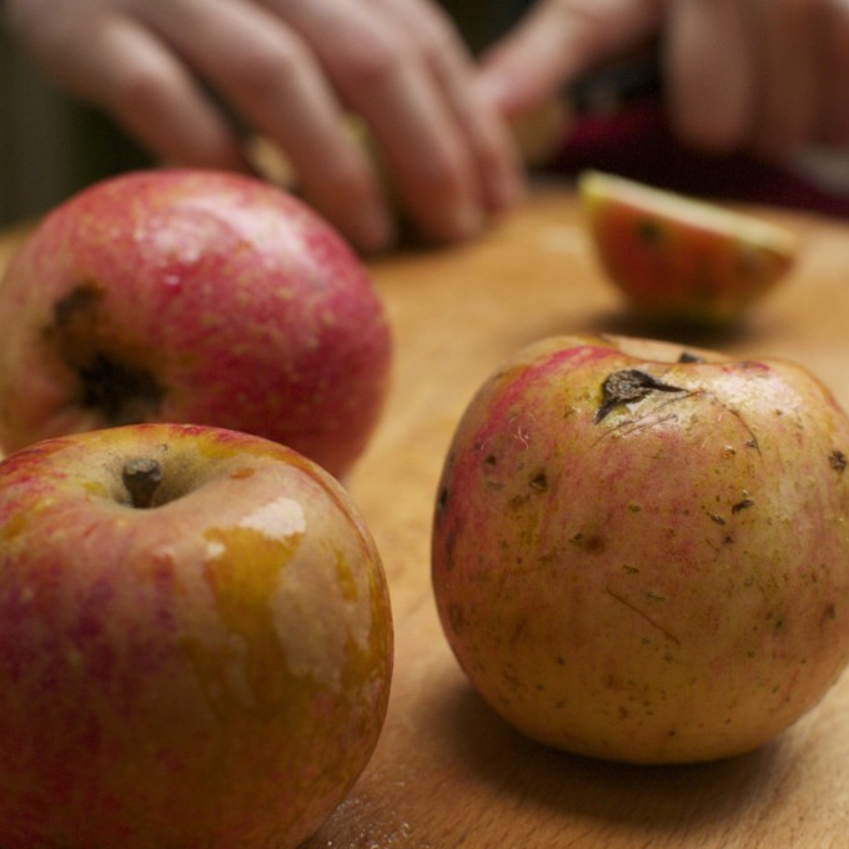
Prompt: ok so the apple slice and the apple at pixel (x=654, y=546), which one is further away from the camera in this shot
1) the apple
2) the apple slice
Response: 2) the apple slice

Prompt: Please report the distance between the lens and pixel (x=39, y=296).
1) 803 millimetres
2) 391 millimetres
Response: 2) 391 millimetres

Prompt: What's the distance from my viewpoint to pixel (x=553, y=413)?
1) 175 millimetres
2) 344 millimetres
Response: 2) 344 millimetres

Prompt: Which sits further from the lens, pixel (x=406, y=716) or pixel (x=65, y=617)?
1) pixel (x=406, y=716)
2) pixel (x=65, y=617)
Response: 1) pixel (x=406, y=716)

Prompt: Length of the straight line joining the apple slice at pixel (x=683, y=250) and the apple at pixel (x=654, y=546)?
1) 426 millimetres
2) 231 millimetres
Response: 2) 231 millimetres

